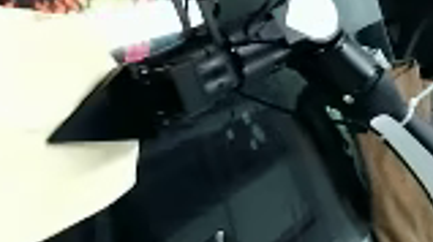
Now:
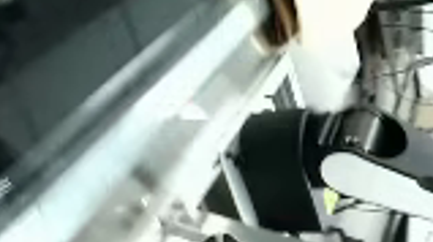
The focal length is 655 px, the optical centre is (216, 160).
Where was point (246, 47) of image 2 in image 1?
out of view
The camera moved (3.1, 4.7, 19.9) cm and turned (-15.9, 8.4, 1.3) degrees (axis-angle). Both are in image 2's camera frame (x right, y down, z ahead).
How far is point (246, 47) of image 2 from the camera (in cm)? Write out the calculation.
Match in image 1: out of view, so can't triangulate
Depth ≈ 76.3 cm
